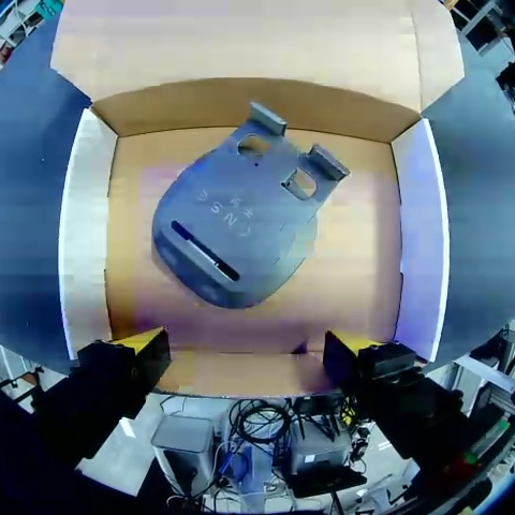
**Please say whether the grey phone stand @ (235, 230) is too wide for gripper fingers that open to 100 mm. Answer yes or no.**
No.

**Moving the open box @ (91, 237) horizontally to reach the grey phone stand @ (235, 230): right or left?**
right

